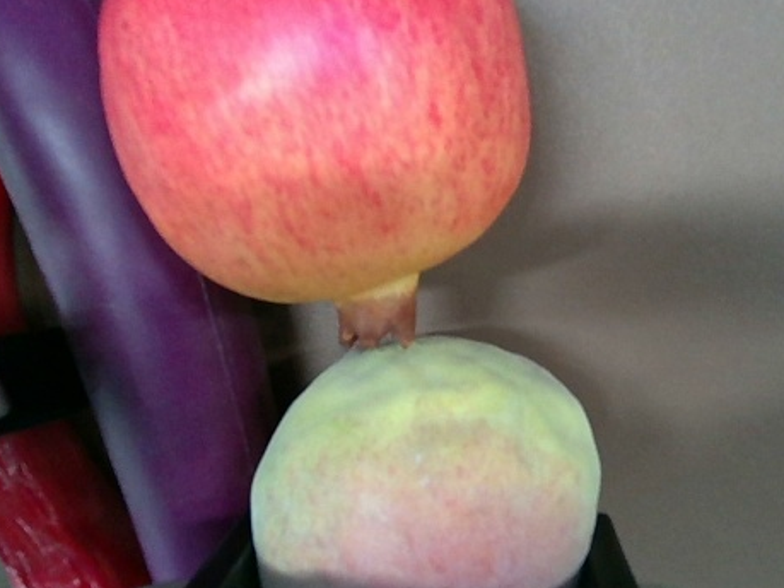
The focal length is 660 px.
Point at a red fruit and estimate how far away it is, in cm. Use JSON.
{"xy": [311, 91], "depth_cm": 8.9}
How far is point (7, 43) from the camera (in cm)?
12.6
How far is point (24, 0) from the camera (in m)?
0.126
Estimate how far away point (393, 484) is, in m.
0.108
